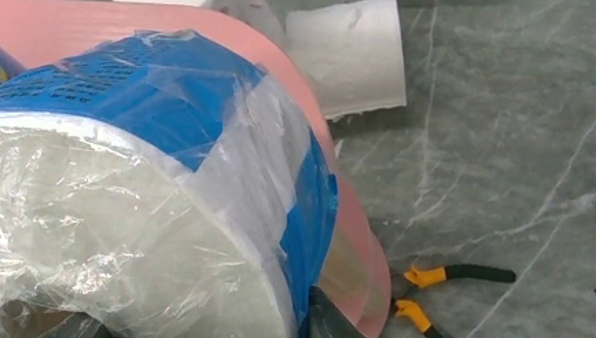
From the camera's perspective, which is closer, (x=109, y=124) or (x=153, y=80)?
(x=109, y=124)

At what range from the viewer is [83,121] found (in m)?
0.104

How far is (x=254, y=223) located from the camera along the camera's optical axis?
0.115m

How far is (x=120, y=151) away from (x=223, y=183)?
0.068ft

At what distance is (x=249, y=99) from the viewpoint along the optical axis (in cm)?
14.4

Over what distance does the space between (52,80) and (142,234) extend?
0.040 m

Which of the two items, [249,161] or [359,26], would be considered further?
[359,26]

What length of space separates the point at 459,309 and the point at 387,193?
0.130m

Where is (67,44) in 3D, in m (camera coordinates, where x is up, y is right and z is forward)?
(0.059, -0.111, 0.281)

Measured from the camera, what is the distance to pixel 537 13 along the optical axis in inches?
24.77

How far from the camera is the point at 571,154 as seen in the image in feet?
1.900

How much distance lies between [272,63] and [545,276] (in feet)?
1.309

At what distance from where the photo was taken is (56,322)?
4.51 inches

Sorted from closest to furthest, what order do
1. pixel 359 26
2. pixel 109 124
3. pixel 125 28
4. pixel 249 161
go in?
pixel 109 124 → pixel 249 161 → pixel 125 28 → pixel 359 26

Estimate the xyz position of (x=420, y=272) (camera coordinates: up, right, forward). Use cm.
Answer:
(-9.6, 11.1, 55.8)

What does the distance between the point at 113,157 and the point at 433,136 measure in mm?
534

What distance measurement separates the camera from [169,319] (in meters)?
0.112

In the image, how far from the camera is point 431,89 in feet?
2.056

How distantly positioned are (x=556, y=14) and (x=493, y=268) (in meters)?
0.262

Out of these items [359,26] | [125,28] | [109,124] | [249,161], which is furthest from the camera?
[359,26]

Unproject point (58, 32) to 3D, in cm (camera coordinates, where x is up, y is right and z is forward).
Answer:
(6.6, -11.7, 28.5)

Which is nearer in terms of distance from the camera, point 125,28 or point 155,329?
point 155,329

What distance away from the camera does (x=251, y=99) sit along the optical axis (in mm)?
145
